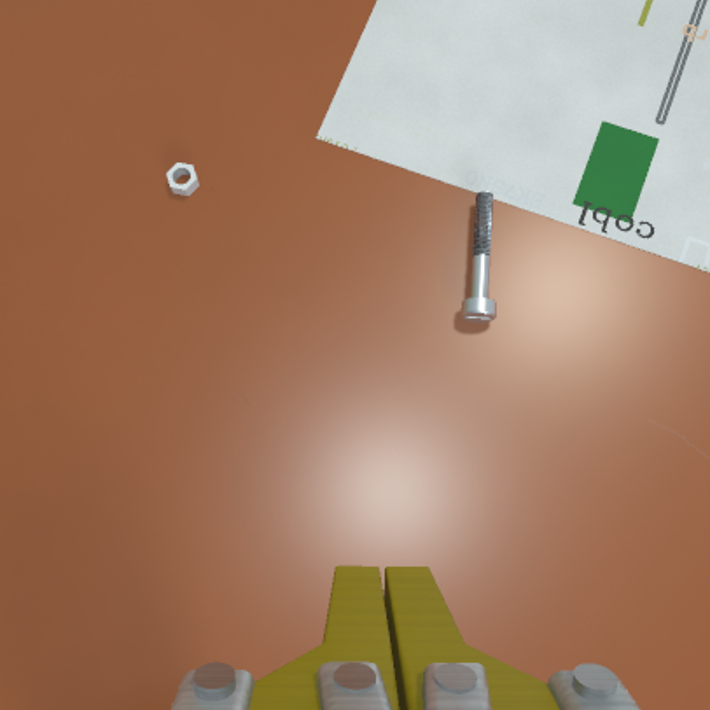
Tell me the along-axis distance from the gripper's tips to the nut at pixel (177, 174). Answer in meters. About 0.186 meters.
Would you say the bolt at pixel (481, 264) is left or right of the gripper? Confirmed: right.
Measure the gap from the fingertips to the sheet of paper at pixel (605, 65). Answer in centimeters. About 24.0 centimeters.
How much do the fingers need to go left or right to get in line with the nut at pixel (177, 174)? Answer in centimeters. Just about 5.8 centimeters left.
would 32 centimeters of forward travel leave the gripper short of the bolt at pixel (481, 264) nope
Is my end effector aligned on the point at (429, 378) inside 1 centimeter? nope
